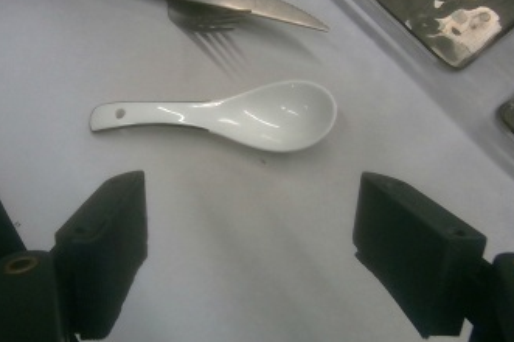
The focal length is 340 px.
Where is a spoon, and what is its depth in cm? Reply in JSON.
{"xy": [277, 118], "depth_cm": 19.7}
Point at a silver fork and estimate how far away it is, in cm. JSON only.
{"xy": [194, 17], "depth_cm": 22.0}
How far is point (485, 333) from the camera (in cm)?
6.1
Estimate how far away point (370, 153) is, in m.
0.196
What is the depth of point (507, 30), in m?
0.223
